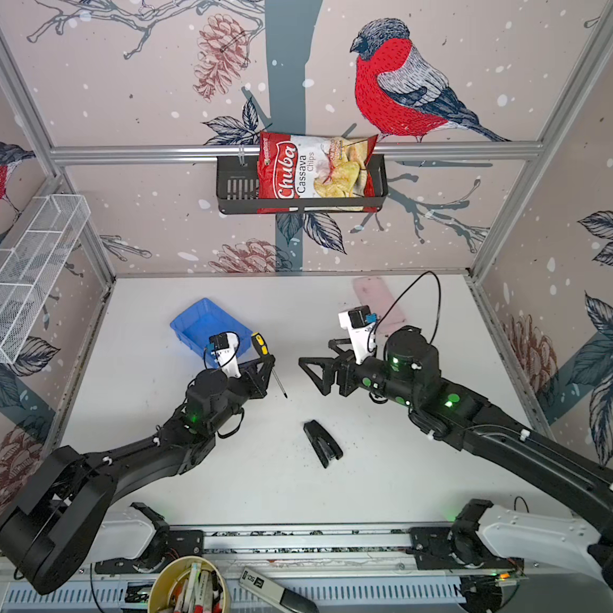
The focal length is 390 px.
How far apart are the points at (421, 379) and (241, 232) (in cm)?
75.5
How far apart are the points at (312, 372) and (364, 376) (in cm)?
9.2
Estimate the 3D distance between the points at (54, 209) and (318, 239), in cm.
71.7
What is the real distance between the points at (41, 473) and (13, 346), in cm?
33.0
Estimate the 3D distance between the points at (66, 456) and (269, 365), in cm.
42.3
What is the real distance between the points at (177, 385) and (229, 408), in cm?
31.6
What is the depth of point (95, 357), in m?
1.05
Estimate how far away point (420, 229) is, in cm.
116.4
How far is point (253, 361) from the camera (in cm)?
77.1
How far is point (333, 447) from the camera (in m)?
0.86
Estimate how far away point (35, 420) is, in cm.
91.0
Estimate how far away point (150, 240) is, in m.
1.18
